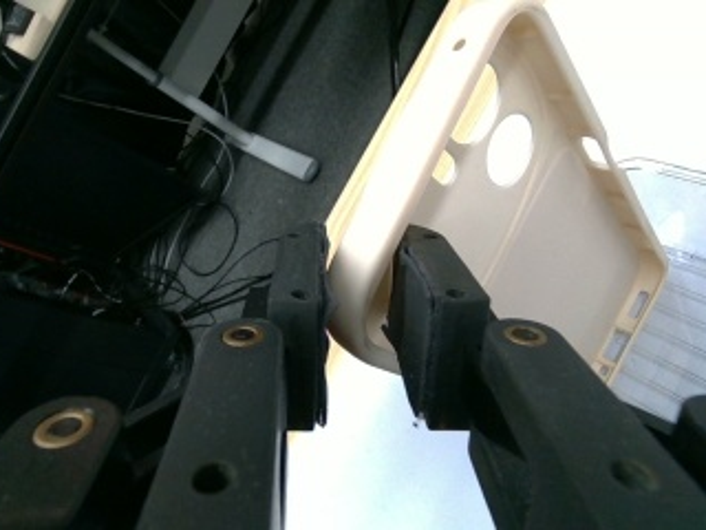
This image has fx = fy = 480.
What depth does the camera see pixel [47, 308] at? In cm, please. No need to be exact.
118 cm
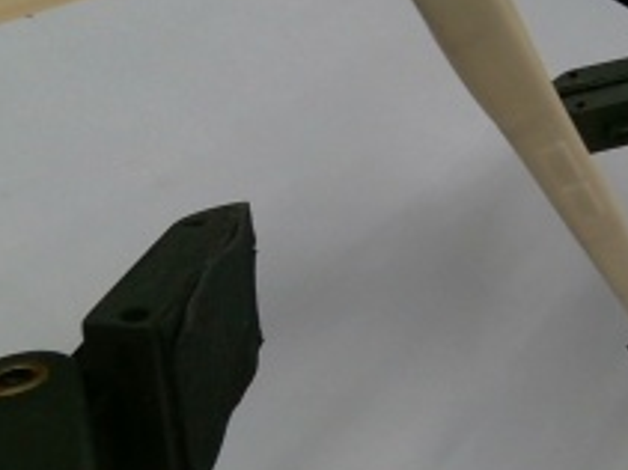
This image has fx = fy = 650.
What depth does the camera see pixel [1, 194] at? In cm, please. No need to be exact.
30 cm
